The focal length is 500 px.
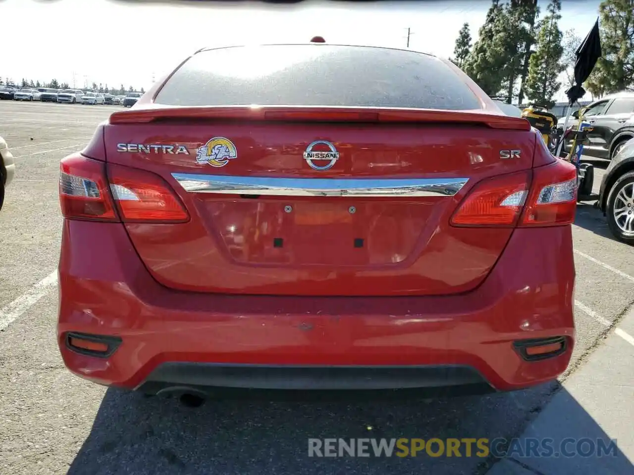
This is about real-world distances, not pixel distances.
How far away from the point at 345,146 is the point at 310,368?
0.77 metres

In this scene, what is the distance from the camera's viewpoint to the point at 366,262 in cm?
175

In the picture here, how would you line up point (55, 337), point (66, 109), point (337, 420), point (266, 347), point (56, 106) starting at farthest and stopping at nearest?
point (56, 106)
point (66, 109)
point (55, 337)
point (337, 420)
point (266, 347)

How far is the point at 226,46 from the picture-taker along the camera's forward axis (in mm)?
2793

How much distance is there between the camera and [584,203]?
831 centimetres

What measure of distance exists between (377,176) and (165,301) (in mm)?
839

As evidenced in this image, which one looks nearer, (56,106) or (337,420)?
(337,420)

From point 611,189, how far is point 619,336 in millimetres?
3250

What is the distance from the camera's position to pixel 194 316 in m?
1.69

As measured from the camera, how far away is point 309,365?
1.72 meters

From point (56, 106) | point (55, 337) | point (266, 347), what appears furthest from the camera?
point (56, 106)

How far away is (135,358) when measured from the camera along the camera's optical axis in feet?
5.68

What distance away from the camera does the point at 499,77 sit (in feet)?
178

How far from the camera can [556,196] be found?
1.83 metres

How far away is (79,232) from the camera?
1.78m

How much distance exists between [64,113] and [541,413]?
1564 inches

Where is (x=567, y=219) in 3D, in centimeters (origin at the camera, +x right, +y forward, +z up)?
(93, 186, 6)

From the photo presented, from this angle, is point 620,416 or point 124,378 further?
point 620,416

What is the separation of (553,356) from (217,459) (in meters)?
1.39

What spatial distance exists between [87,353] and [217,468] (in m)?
0.70

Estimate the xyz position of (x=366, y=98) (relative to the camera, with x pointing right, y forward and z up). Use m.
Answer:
(0.21, 2.14, 0.59)

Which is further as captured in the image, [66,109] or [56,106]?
[56,106]

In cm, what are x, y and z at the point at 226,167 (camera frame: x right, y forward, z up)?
(-30, 169, 23)
